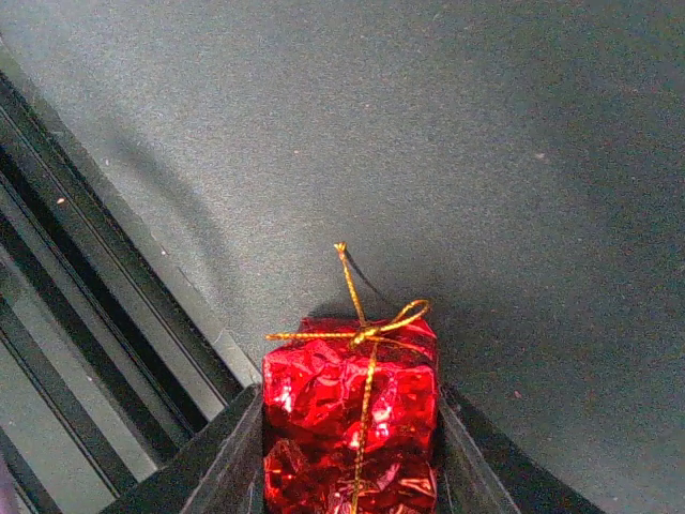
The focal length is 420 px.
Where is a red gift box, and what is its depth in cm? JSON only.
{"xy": [351, 413], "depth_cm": 7.9}
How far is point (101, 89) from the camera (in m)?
0.119
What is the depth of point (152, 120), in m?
0.116
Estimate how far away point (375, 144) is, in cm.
10.4
